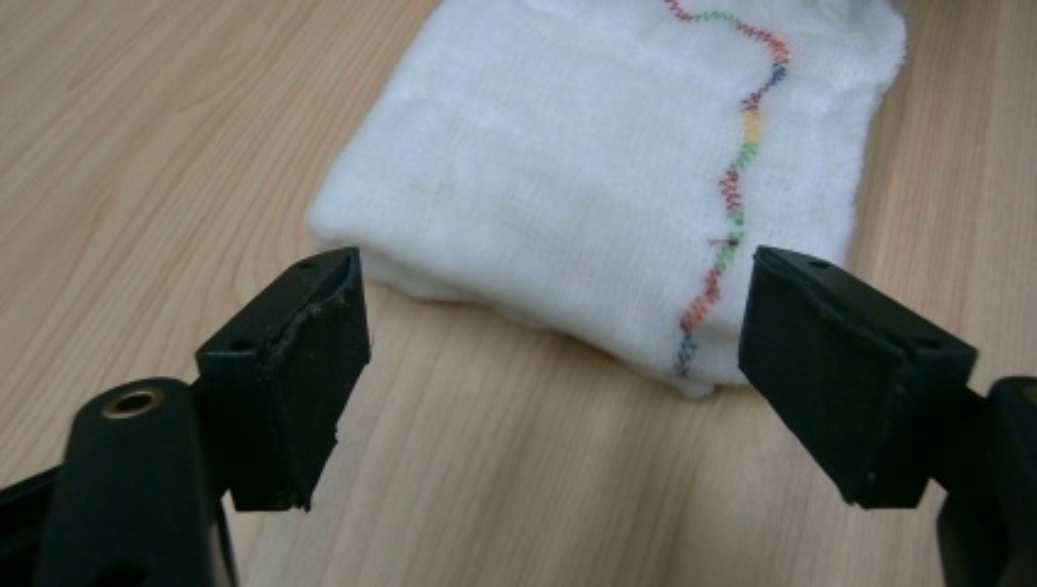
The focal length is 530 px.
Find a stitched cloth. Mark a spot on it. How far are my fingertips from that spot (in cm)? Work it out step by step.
Where the fingertips would meet: at (542, 270), depth ≈ 10.8 cm
Stitched cloth: at (602, 140), depth ≈ 14.8 cm
Ahead = object depth − fingertip depth = 14.8 − 10.8 = 4.0 cm
Right of the fingertips ≈ 1.9 cm
Down from the fingertips ≈ -3.8 cm
Total distance = √(ahead² + right² + down²) = √(4.0² + 1.9² + (-3.8)²) = 5.8 cm
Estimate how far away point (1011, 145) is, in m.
0.157
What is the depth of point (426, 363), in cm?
15.1
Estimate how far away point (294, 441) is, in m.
0.073
